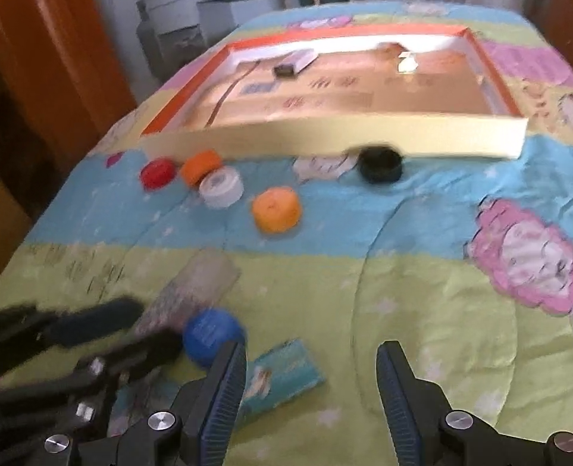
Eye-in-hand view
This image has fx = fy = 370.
camera-to-point (24, 118) distance:
29.9 cm.
point (103, 409) z-depth:
10.9 cm.
point (155, 79)/point (97, 13) closer to camera:
Point (97, 13).
camera depth of point (256, 196):
24.6 cm.
